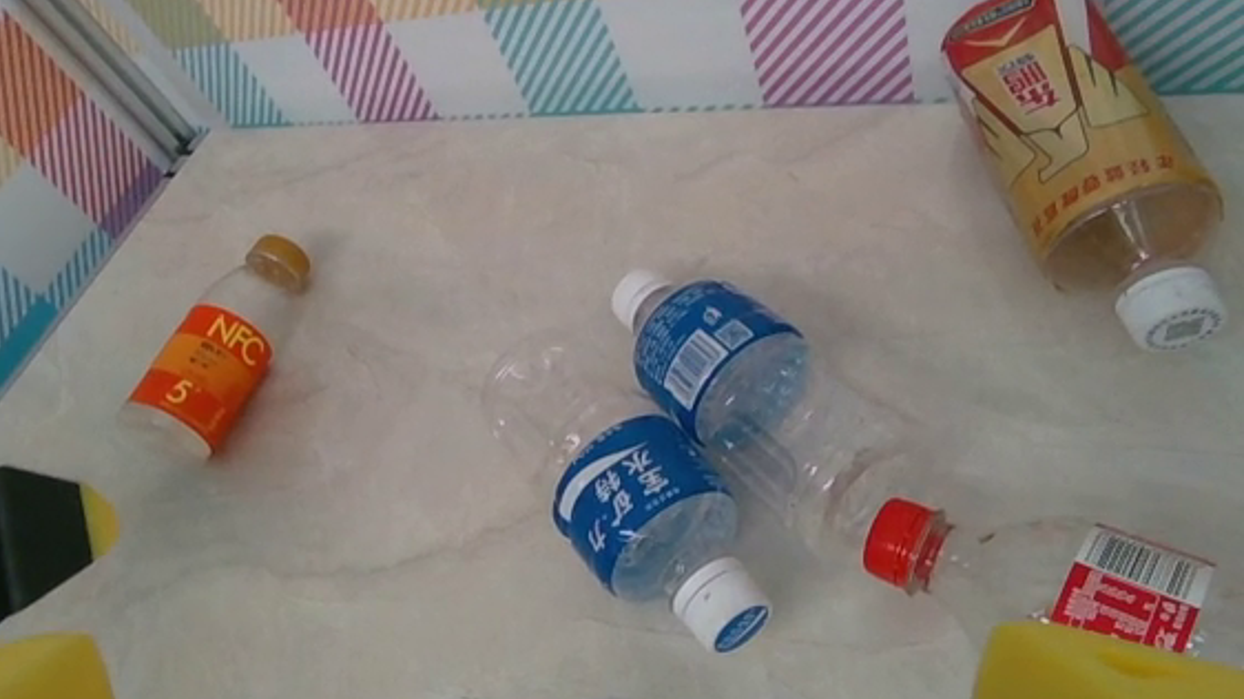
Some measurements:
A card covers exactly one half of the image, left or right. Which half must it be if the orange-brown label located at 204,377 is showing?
right
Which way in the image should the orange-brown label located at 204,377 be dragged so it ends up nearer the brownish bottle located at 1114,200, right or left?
right
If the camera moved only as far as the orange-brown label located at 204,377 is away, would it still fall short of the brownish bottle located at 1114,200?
no
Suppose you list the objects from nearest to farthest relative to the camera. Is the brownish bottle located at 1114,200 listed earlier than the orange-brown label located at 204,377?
yes
